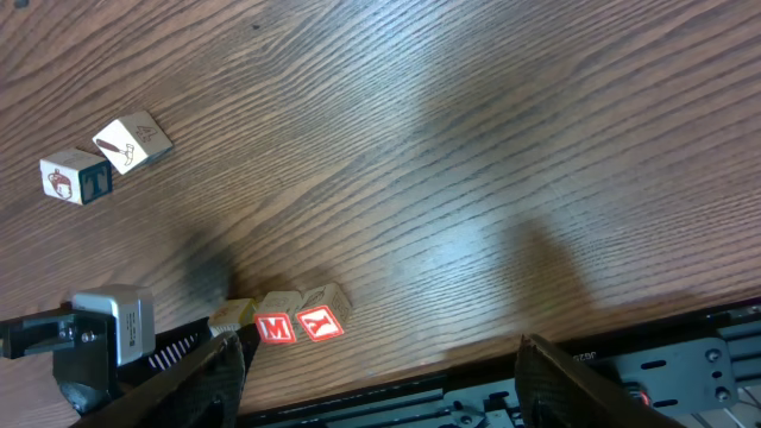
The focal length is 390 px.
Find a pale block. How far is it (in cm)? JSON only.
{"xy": [324, 310], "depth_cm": 29.6}
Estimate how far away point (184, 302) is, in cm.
35.7
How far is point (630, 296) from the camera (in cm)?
27.9
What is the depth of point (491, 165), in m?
0.255
